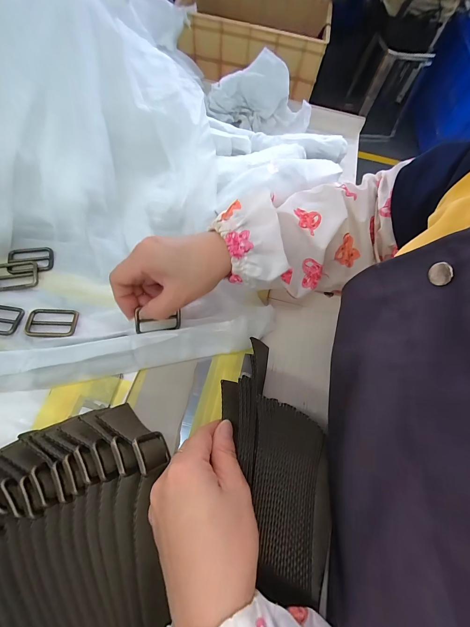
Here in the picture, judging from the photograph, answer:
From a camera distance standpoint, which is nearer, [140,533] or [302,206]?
[140,533]

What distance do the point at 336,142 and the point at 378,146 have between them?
209.9 cm

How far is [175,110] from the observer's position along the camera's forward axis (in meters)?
0.324

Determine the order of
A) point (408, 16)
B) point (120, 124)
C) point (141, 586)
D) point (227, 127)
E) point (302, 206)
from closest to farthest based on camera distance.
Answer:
1. point (141, 586)
2. point (302, 206)
3. point (120, 124)
4. point (227, 127)
5. point (408, 16)

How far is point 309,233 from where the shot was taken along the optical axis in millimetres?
247

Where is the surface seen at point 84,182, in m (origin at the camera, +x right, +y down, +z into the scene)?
(-0.162, -0.141, 0.293)

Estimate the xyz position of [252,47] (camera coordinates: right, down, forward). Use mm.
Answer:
(94, -1469, 1506)

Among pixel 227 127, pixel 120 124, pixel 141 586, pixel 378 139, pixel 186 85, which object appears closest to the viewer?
pixel 141 586

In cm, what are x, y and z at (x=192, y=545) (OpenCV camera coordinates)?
(-2.3, 12.4, 14.5)

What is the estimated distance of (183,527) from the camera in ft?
0.501

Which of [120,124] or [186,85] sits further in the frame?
[186,85]

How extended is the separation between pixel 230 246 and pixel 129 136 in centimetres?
21.6

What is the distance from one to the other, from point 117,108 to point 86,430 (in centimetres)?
33.8

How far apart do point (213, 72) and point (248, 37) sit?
0.277 meters

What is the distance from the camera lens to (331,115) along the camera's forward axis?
0.473m

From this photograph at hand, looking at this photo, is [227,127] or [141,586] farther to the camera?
[227,127]

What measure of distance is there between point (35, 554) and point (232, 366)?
0.626 ft

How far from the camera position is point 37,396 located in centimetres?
24.5

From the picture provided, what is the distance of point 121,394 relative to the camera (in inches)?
10.00

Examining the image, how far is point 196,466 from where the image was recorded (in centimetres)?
17.3

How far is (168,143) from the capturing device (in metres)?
0.325

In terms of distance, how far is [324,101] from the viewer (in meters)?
1.992

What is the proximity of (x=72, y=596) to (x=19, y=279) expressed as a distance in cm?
27.3
